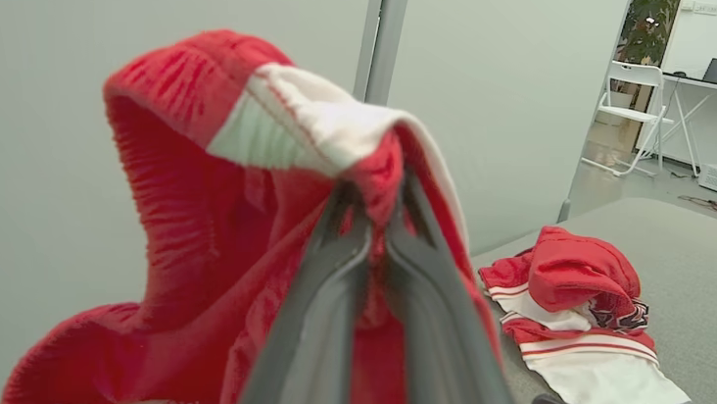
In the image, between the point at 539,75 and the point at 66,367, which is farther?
the point at 539,75

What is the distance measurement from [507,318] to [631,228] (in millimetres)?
500

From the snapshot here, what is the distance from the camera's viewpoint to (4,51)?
429 mm

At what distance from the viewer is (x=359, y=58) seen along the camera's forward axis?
29.15 inches

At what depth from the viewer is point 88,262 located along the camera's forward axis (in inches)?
22.51

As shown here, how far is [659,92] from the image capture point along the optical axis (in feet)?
11.701

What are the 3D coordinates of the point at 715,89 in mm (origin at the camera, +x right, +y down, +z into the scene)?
(2647, -824, 3394)

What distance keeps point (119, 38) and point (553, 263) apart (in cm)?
52.0

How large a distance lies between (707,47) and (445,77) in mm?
3707

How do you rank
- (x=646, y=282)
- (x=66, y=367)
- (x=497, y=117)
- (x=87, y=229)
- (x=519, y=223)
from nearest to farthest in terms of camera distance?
(x=66, y=367) → (x=87, y=229) → (x=646, y=282) → (x=497, y=117) → (x=519, y=223)

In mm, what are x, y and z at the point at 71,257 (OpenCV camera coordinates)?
(-328, 63, 555)

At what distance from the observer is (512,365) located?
502 millimetres

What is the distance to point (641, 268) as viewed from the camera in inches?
28.89

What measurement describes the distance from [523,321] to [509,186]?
792 millimetres

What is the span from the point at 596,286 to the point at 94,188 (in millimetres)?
550

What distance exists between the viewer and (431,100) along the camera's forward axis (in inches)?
35.35

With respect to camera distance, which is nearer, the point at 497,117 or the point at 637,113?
the point at 497,117

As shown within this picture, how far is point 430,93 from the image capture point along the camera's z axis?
891mm

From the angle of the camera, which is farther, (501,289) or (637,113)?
(637,113)

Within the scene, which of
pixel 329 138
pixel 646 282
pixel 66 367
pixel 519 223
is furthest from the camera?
pixel 519 223

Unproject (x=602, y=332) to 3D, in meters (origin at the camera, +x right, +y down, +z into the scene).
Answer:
(0.257, 0.137, 0.513)

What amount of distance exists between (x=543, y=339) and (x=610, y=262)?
115mm

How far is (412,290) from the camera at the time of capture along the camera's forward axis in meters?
0.078
